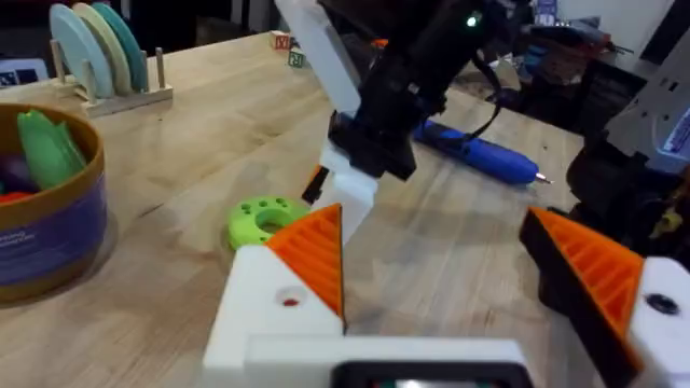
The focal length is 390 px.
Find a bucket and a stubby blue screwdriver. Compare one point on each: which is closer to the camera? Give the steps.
Bucket: pixel (54, 221), depth ~ 26.0 cm
Stubby blue screwdriver: pixel (497, 161), depth ~ 58.7 cm
Compare the depths: 26.0 < 58.7
Answer: bucket
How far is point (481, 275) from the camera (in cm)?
42.1
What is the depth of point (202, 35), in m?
2.504
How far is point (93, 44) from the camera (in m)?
0.465
